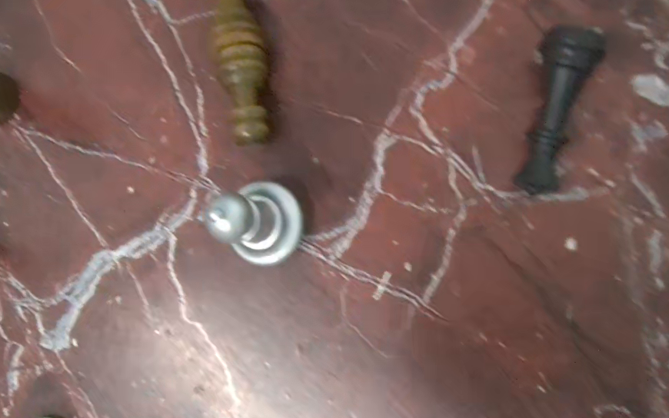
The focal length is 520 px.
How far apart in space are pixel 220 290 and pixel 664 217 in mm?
140

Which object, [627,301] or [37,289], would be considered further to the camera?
[37,289]

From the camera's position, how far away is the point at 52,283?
0.618 feet

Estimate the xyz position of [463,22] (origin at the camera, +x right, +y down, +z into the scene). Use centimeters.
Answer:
(4.0, -5.3, 16.6)

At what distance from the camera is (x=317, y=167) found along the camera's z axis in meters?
0.17

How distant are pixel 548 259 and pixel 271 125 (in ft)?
0.32

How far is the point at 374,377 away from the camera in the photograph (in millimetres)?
163

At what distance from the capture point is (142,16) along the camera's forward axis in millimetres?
189

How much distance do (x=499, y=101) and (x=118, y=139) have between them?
12.9 centimetres

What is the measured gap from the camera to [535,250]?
0.514ft

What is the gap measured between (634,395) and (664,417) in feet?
0.03

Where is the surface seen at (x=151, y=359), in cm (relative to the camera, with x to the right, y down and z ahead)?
(-6.4, 5.0, 17.9)

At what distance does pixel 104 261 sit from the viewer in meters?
0.18

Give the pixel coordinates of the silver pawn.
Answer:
[258,225]

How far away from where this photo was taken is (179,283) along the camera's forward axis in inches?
7.04

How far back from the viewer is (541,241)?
15.7 centimetres

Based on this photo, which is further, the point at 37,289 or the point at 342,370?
the point at 37,289
